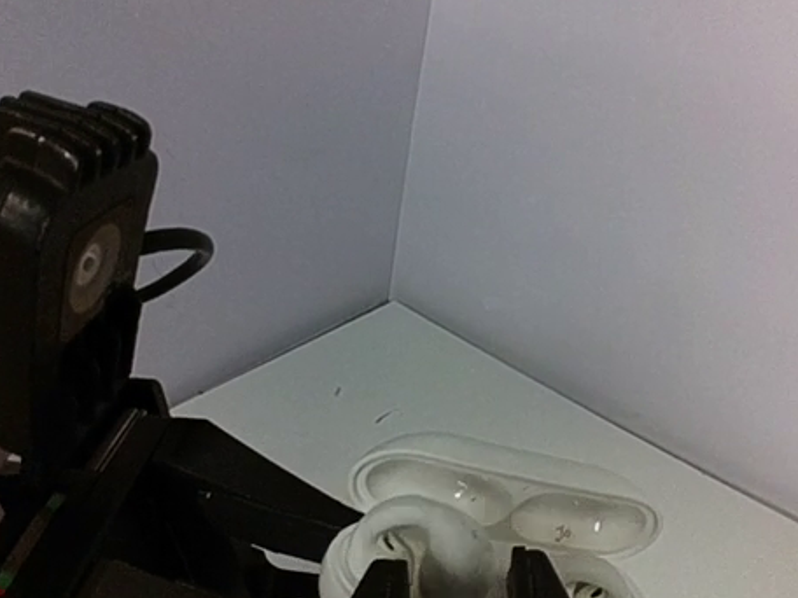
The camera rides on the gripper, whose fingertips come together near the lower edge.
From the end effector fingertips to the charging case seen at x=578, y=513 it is 33 millimeters.
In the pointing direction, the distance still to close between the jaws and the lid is 20 millimeters.
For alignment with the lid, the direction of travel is right.
